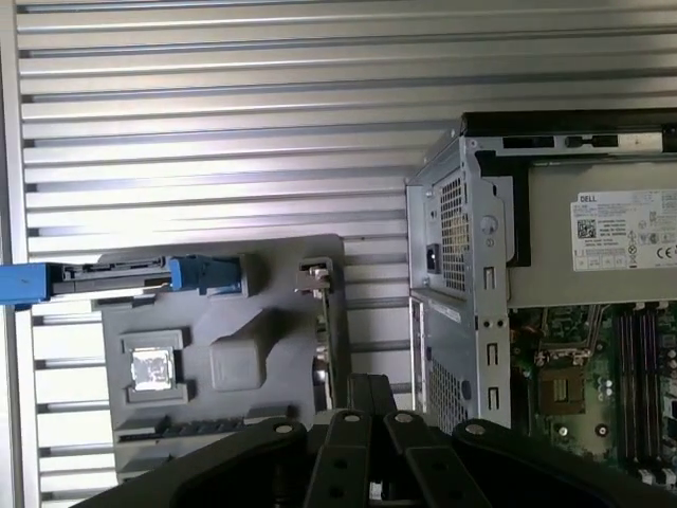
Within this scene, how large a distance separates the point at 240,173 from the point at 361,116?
0.120 m

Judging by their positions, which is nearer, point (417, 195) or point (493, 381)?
point (493, 381)

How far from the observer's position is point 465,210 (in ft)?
0.703

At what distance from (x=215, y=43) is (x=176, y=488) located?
1.269 feet

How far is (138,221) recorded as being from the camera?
37.5 centimetres

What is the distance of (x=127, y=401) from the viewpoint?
0.358m

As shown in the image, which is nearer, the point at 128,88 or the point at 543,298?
the point at 543,298

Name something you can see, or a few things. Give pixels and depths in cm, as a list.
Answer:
- thin dark strip (175,427): 36.6 cm
- processor chip (153,370): 35.6 cm

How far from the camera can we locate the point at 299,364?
1.208 feet

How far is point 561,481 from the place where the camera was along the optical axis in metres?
0.086

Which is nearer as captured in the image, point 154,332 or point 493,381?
point 493,381

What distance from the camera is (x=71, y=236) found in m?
0.375

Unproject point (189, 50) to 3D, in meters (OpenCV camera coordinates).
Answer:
(-0.135, -0.188, 0.374)

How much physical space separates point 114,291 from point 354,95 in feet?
0.860

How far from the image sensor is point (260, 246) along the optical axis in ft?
1.213

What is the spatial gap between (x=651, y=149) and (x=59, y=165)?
0.445m

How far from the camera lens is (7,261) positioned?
0.376 meters

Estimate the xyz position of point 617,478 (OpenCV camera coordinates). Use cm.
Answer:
(5.6, 4.4, 8.3)
